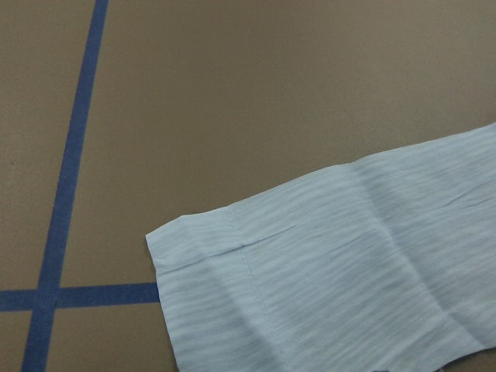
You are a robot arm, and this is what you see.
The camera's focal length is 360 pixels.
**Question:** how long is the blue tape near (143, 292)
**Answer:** Approximately 4.6 cm

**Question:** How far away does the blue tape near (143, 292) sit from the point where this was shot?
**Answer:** Approximately 17.9 cm

